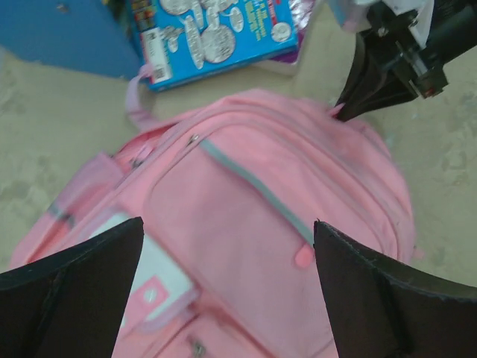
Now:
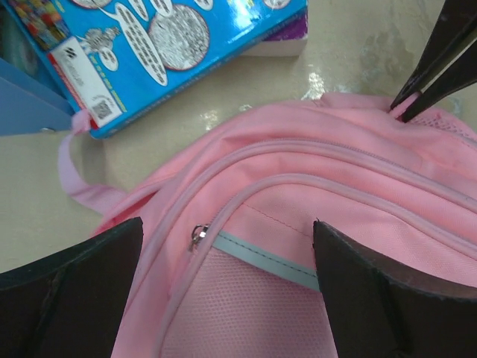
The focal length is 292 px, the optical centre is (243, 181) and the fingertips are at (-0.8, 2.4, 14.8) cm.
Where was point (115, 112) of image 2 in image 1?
[166, 76]
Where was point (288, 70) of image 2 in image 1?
[284, 83]
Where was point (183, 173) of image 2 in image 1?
[194, 113]
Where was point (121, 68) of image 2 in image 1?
[178, 52]
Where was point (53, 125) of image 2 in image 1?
[128, 75]
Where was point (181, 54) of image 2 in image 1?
[215, 53]
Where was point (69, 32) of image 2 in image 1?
[156, 24]
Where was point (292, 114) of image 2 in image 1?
[269, 96]
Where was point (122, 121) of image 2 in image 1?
[169, 83]
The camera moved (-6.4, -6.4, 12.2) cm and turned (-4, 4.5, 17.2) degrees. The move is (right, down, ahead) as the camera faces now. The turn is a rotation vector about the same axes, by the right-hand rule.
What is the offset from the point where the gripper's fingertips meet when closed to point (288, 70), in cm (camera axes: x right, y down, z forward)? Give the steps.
In image 1: (284, 83)
Lens distortion: small
Corrected for the turn = (284, 83) rotated by (4, -4.5, -17.2) degrees = (227, 56)
Disparity in x = 227 - 288 = -61 px
Pixels from centre = 227 - 243 = -16 px
Depth = (focal length · move right - pixels from centre · move ahead) / disparity = (292 · (-6.4) - (-16) · 12.2) / (-61) = (-1868.8 - (-195.2)) / (-61) = -1673.6 / (-61) = 27.4 cm
Right of the camera = (x - centre x) · depth / focal length = (288 - 243) · 27.4 / 292 = 4.2 cm
Down from the camera = (y - centre y) · depth / focal length = (70 - 181) · 27.4 / 292 = -10.4 cm
Offset = (right, down, depth) - fingertips = (4.2, -10.4, 27.4) - (-0.8, 2.4, 14.8) = (5.0, -12.8, 12.6) cm
Between the fingers? no
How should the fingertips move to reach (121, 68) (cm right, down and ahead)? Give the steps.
In image 1: (178, 52)
Lens distortion: small
Corrected for the turn = (178, 52) rotated by (4, -4.5, -17.2) degrees = (110, 54)
Disparity in y = 54 - 68 = -14 px
Pixels from centre = 54 - 181 = -127 px
Depth = (focal length · move down - pixels from centre · move ahead) / disparity = (292 · (-6.4) - (-127) · 12.2) / (-14) = (-1868.8 - (-1549.4)) / (-14) = -319.4 / (-14) = 22.8 cm
Right of the camera ≈ -9.7 cm
Down from the camera ≈ -9.0 cm
Offset = (right, down, depth) - fingertips = (-9.7, -9.0, 22.8) - (-0.8, 2.4, 14.8) = (-8.9, -11.4, 8.0) cm
Between the fingers? no
